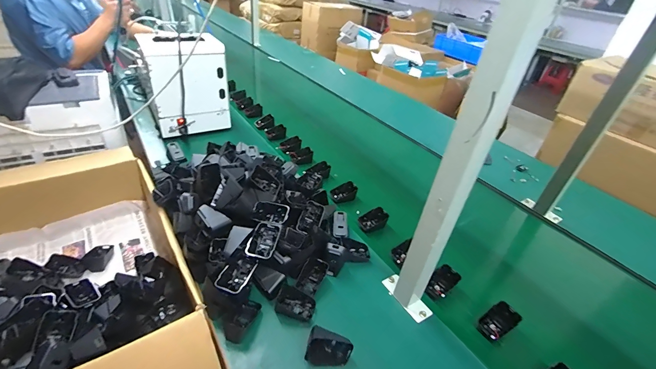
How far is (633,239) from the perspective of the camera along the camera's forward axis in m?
0.892

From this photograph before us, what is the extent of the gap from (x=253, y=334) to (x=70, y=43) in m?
1.417

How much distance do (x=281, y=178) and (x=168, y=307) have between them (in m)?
0.355

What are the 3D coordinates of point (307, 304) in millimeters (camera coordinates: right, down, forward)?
(-37, 214, 556)

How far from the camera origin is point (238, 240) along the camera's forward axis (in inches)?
21.16

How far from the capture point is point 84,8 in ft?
4.849

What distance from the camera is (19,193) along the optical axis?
2.197 ft

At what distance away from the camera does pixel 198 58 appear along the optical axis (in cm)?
92.0

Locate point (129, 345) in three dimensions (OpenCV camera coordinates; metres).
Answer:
(-0.266, 0.215, 0.416)

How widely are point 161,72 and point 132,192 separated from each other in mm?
351

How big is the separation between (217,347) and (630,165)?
63.55 inches

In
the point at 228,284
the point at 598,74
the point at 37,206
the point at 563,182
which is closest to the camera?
the point at 228,284

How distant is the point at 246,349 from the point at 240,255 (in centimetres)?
14.8

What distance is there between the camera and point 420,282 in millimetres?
541

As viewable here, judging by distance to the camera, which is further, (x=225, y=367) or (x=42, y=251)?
(x=42, y=251)

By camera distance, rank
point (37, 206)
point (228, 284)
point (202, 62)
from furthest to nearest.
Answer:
1. point (202, 62)
2. point (37, 206)
3. point (228, 284)

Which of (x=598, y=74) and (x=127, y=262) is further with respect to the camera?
(x=598, y=74)

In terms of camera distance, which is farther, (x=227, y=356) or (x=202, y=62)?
(x=202, y=62)

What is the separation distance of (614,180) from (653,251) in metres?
0.593

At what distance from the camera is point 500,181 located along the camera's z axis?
1036mm

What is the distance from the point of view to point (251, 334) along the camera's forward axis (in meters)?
0.516

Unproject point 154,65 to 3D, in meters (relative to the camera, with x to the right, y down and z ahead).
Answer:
(-0.486, -0.334, 0.873)

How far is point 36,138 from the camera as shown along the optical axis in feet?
2.754
